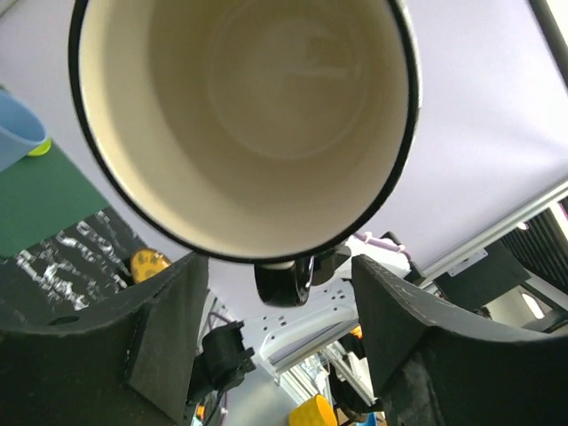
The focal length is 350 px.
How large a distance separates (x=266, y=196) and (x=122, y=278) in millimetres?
589

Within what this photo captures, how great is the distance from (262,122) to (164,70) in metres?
0.041

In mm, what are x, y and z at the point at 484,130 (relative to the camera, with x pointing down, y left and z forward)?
(-189, -440, 759)

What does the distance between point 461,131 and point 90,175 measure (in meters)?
0.813

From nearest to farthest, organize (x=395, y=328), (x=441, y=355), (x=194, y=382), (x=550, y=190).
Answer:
(x=441, y=355) < (x=395, y=328) < (x=194, y=382) < (x=550, y=190)

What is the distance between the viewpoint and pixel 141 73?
0.107m

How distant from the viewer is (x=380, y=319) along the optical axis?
0.107m

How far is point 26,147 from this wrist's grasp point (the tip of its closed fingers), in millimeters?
450

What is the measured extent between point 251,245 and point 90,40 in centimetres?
7.0

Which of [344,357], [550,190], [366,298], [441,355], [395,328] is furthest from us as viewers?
[344,357]

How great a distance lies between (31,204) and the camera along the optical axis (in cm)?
54.6

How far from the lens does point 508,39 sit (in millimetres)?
703

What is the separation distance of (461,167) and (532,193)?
0.616 ft

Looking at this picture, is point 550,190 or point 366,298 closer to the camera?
point 366,298

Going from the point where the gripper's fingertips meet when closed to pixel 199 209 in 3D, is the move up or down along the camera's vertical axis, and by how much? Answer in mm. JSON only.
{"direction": "up", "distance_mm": 21}

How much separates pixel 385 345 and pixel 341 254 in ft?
0.876

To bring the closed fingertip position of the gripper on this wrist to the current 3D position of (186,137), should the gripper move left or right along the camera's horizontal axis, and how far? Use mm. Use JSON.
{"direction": "left", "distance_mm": 34}

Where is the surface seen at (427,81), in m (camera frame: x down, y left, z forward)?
(-0.287, -0.301, 0.729)

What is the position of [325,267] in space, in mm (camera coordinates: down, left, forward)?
(51, -40, 345)

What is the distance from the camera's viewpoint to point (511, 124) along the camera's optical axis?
754mm

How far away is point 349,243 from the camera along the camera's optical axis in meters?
0.409

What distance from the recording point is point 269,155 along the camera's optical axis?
0.463ft

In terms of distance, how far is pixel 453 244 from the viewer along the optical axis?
0.838 meters

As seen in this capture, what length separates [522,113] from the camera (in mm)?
747

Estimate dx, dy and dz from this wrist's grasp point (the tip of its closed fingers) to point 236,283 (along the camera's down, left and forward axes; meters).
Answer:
(0.152, 0.122, 0.731)

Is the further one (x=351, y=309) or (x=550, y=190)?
(x=550, y=190)

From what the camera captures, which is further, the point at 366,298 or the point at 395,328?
the point at 366,298
